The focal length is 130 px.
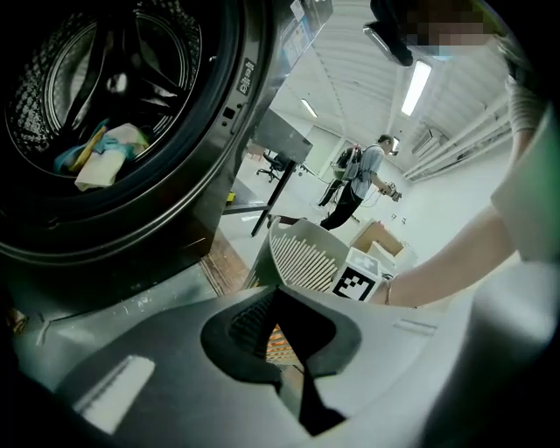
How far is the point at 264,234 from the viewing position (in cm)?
127.3

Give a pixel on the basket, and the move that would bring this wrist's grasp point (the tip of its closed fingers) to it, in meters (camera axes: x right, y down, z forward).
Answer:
(302, 255), offset (0.078, 0.059, 0.333)

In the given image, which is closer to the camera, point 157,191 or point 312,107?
point 157,191

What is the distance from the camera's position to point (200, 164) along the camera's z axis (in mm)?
204

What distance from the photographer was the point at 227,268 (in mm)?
470

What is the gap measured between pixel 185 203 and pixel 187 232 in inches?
3.67

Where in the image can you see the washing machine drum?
(106, 115)

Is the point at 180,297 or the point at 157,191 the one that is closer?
the point at 157,191

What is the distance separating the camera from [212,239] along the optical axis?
39.8 centimetres

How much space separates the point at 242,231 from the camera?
1148 mm

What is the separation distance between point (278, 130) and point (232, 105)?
0.399m

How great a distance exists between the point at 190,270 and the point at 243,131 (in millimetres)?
436

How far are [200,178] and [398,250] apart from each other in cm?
252.4

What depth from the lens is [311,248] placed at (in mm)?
430

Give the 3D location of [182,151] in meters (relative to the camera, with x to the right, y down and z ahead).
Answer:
(-0.149, -0.111, 0.166)

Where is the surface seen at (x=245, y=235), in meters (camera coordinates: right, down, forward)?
(-0.276, 0.115, 1.122)

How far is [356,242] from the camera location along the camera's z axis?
6.516 ft

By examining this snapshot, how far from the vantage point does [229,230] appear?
1072mm

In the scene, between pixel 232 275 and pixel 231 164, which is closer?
pixel 231 164
